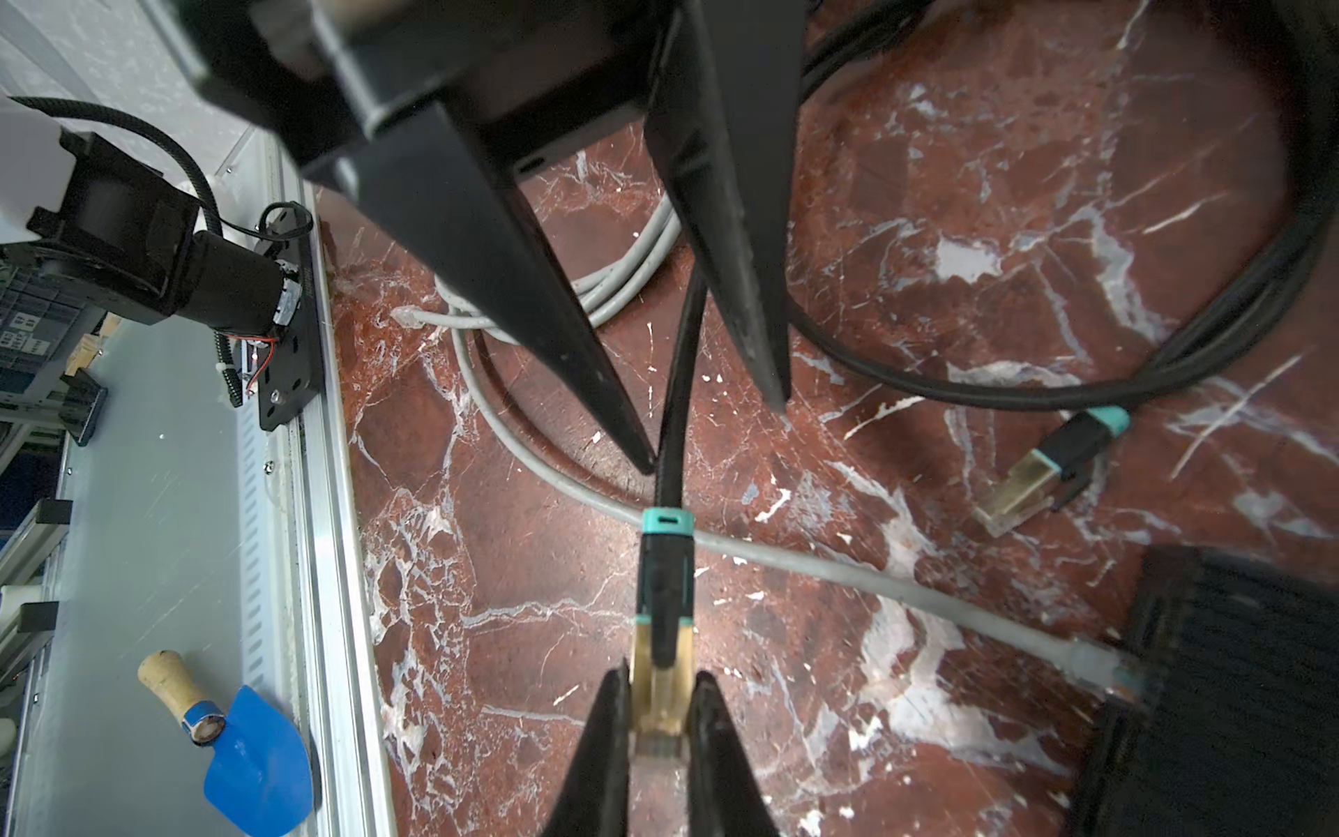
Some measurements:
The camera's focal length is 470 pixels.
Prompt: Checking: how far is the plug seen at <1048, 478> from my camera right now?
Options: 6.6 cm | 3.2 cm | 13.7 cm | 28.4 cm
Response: 13.7 cm

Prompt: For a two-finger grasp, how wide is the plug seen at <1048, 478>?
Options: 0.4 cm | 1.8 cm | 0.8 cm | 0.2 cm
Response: 1.8 cm

